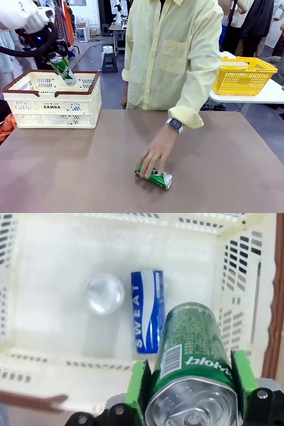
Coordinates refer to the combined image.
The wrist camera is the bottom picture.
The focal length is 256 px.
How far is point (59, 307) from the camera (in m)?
0.393
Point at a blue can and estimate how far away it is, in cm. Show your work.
Location: (147, 309)
Opposite edges: (146, 270), (150, 353)
Span in the image = √((150 − 146)² + (353 − 270)²) = 83 px
Actual span ≈ 12.8 cm
Depth = focal length × actual span / span in the image = 256 × 12.8 / 83 = 39.5 cm
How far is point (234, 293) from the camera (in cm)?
37.2
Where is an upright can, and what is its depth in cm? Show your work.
Location: (105, 293)
Opposite edges: (100, 273), (110, 313)
Span in the image = √((110 − 100)² + (313 − 273)²) = 41 px
Actual span ≈ 6.5 cm
Depth = focal length × actual span / span in the image = 256 × 6.5 / 41 = 40.6 cm
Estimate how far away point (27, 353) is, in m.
0.361
